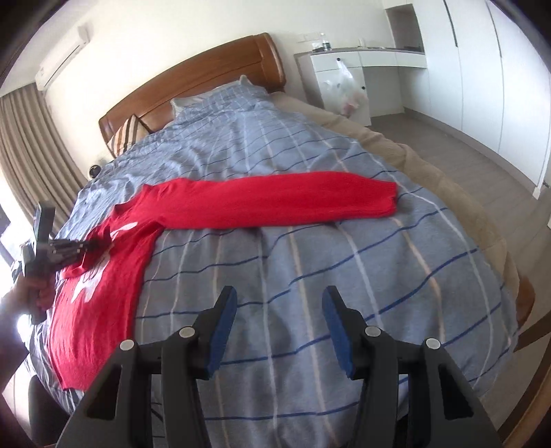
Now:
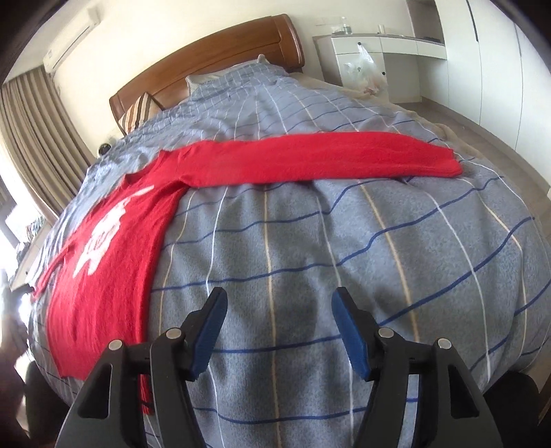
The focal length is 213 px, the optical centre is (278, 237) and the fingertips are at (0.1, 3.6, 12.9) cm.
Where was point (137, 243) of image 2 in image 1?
[123, 278]
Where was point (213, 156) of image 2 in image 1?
[185, 197]
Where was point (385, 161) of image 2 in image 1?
[321, 205]
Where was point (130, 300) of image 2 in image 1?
[119, 325]
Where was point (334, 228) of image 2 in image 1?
[268, 271]
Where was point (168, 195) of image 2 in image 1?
[147, 235]
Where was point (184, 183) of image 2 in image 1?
[160, 224]
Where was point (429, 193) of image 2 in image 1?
[352, 238]
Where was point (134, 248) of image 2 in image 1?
[121, 282]
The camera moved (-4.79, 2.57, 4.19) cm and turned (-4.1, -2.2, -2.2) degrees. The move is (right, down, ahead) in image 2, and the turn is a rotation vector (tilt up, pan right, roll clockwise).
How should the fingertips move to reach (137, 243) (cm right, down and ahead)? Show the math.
In image 1: (123, 278)
Lens distortion: too large to triangulate
Depth by eye: about 21.7 cm
Right of the camera: about -17.1 cm
Down from the camera: about 0.8 cm
From the fingertips = (right, down, depth) - fingertips = (-17.1, 0.8, 21.7) - (0.1, 3.6, 12.9) = (-17.2, -2.8, 8.8) cm
Would the fingertips close on that exact spot? no
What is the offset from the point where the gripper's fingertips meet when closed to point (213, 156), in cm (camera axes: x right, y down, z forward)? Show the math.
In image 1: (185, 197)
Lens distortion: too large to triangulate
Depth by eye: about 31.2 cm
Right of the camera: about -10.4 cm
Down from the camera: about -12.8 cm
From the fingertips = (right, down, depth) - fingertips = (-10.4, -12.8, 31.2) - (0.1, 3.6, 12.9) = (-10.5, -16.4, 18.3) cm
Would the fingertips close on that exact spot? no
